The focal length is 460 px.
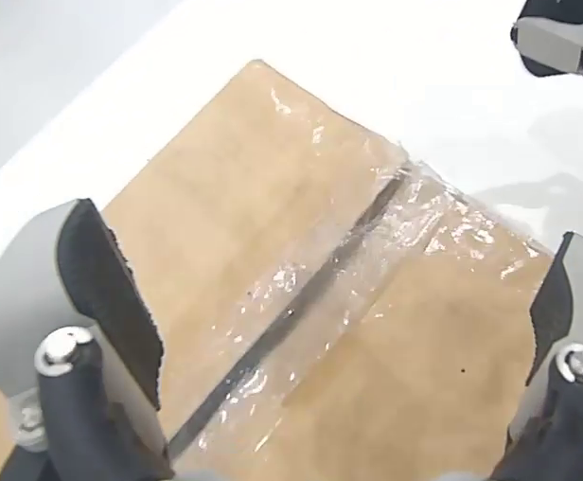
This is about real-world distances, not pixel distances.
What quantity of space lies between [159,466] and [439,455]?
0.129 m

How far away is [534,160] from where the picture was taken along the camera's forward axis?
1.188 ft

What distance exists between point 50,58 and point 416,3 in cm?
151.3

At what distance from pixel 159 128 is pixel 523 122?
0.362m

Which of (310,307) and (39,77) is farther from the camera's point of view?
(39,77)

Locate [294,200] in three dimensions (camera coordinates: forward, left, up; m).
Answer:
(0.219, -0.002, 0.019)

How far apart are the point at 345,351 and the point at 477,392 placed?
0.054 meters

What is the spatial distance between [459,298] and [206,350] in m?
0.112

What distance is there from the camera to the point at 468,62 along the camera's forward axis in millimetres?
409

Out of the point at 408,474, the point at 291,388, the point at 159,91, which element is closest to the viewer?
the point at 408,474

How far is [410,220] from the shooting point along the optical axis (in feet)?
0.656

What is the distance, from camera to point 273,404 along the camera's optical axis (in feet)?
0.631

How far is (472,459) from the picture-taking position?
0.165m

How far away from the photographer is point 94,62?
1.492 metres

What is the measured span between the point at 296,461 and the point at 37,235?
134 millimetres

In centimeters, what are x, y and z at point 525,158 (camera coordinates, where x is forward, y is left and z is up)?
(36.5, -20.0, 7.0)

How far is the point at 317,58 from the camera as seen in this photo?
0.460m

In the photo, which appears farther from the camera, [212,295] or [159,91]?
[159,91]

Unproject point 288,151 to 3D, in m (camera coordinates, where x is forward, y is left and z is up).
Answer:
(0.230, 0.002, 0.045)

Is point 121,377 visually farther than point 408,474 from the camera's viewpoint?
No

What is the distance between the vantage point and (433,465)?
0.168m

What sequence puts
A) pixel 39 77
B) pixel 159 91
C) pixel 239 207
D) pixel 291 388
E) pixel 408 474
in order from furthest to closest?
pixel 39 77
pixel 159 91
pixel 239 207
pixel 291 388
pixel 408 474

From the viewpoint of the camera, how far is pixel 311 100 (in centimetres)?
24.1
